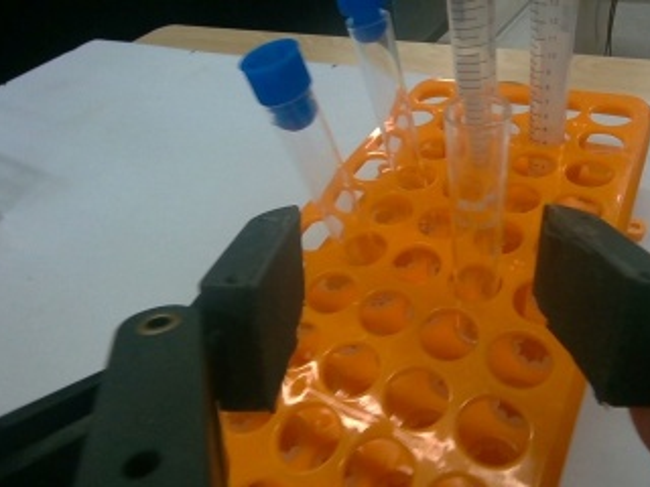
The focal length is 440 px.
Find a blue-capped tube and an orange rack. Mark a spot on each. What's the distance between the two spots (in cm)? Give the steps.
Blue-capped tube: pixel (364, 23), depth ~ 14.4 cm
Orange rack: pixel (429, 398), depth ~ 12.6 cm
Offset in the image plane ~ 11.8 cm
Depth offset = 14.4 - 12.6 = 1.8 cm
Distance = sqrt(offset in the image plane**2 + depth offset**2) = sqrt(11.8**2 + 1.8**2) = 11.9 cm
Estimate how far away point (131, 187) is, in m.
0.319
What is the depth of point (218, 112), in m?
0.377
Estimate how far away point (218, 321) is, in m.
0.072
